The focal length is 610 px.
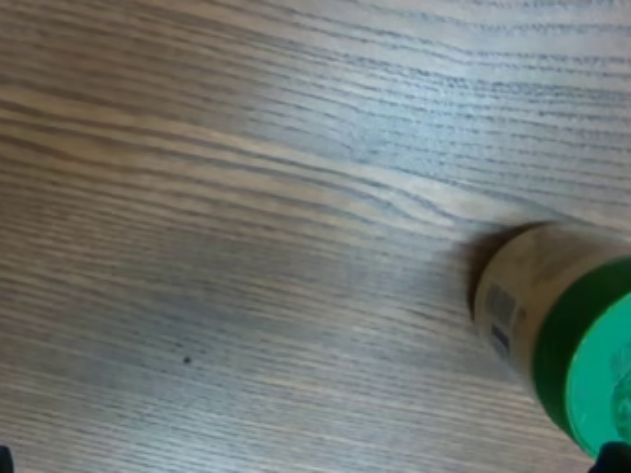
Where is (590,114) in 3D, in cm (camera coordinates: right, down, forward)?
(11.1, -4.9, 24.8)

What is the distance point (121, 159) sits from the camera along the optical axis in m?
0.237

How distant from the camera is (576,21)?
0.241 metres

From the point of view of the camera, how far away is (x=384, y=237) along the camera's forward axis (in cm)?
25.1

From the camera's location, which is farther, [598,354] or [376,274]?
[376,274]

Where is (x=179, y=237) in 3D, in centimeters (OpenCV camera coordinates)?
(-5.5, 0.1, 24.5)

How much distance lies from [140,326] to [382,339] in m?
0.103

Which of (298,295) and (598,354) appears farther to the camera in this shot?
(298,295)

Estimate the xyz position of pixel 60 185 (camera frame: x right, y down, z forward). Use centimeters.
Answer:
(-10.1, -2.0, 23.7)

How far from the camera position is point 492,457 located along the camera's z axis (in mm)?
275

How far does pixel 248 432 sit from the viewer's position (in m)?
0.264

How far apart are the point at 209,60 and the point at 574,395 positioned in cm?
17.2

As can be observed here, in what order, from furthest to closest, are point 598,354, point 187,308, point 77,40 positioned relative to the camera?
point 187,308, point 77,40, point 598,354

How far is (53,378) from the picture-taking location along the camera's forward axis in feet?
0.827

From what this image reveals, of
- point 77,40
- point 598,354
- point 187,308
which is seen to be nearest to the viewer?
point 598,354

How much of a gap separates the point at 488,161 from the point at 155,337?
15.6 centimetres

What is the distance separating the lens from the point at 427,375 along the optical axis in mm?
265

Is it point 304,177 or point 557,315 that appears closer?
point 557,315

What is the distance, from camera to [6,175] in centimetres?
23.5

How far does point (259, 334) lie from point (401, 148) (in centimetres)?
9.7

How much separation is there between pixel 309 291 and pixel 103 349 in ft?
0.298

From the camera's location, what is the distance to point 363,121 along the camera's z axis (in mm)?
242

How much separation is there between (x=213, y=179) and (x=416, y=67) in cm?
9.1
